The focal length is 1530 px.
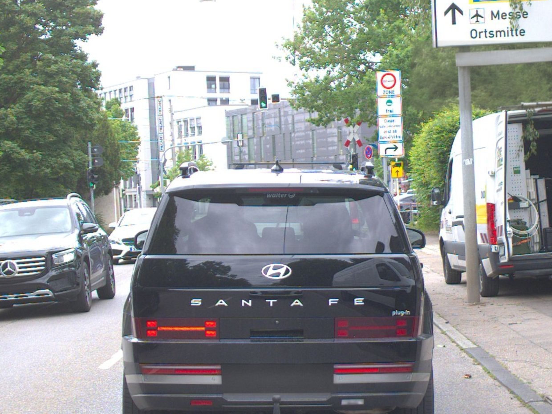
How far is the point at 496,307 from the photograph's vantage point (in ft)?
66.2

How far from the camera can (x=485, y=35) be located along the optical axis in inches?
805

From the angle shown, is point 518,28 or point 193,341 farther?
point 518,28

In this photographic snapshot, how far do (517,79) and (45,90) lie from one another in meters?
37.4

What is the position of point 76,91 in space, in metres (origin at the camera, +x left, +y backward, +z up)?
(8.02, -61.59, 4.59)

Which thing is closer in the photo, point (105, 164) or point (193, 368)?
point (193, 368)

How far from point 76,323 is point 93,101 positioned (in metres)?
39.0

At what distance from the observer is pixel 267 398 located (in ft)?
27.4

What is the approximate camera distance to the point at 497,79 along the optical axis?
67.1 ft

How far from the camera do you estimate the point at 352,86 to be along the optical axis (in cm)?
5869

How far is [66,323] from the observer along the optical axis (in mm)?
19257

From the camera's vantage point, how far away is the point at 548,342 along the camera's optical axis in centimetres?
1531

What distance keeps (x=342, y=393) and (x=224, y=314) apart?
78 centimetres

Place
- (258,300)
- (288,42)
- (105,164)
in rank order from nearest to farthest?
(258,300)
(288,42)
(105,164)

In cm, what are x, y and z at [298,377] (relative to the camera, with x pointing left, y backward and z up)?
(-13, -836, -93)

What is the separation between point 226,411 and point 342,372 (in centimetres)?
67

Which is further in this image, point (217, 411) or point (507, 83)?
point (507, 83)

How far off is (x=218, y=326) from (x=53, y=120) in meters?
49.0

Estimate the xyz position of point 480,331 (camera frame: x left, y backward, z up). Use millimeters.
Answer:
(-2276, -16880, -1373)

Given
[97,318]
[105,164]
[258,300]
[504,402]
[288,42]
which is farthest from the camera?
[105,164]

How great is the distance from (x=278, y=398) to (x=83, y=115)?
168 ft

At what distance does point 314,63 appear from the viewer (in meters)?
59.3

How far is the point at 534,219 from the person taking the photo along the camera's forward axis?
68.5 feet
